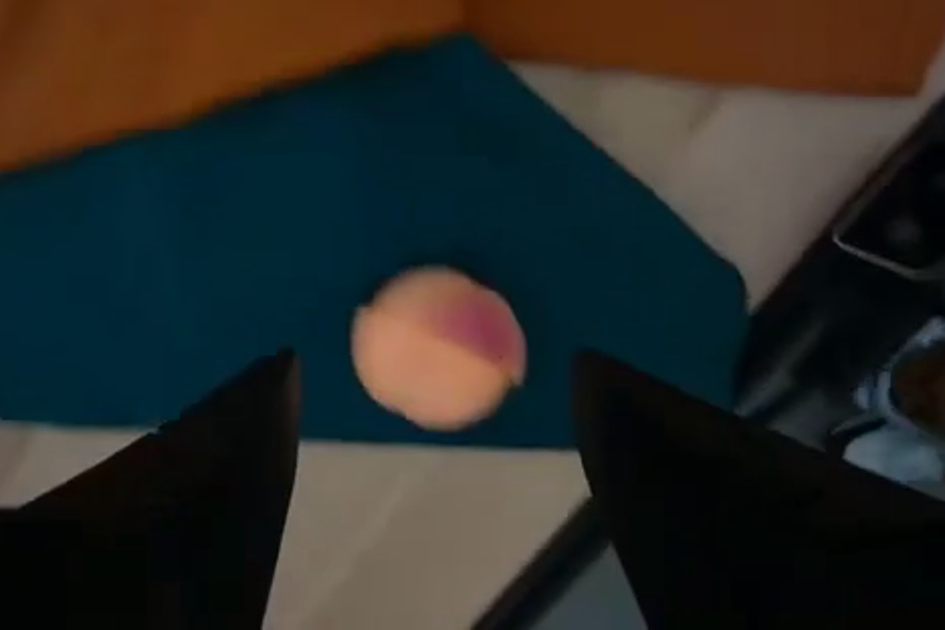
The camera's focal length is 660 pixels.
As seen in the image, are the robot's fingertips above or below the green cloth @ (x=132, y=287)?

below

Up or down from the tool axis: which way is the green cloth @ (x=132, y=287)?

down

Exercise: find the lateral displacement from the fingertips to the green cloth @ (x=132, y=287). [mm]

left by 103

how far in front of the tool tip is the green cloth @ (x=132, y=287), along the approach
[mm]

133

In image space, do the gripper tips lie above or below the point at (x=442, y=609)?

above

